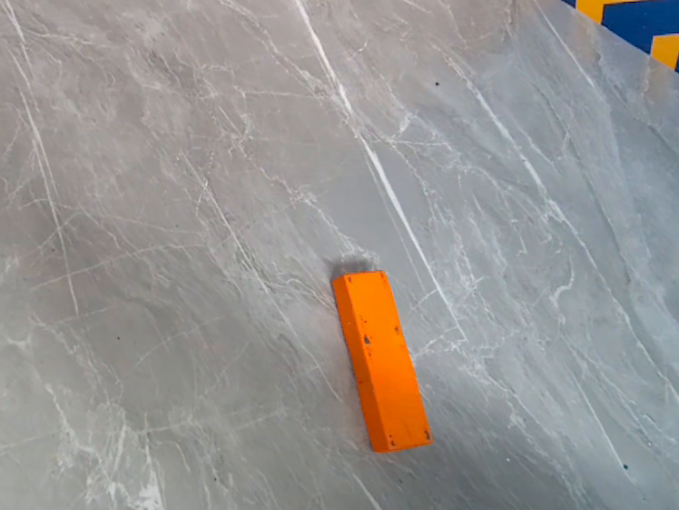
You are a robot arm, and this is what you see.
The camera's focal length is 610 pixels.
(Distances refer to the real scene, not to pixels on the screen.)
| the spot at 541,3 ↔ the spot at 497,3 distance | 51 mm |
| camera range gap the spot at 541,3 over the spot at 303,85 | 174 mm |
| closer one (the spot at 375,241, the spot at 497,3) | The spot at 375,241 |
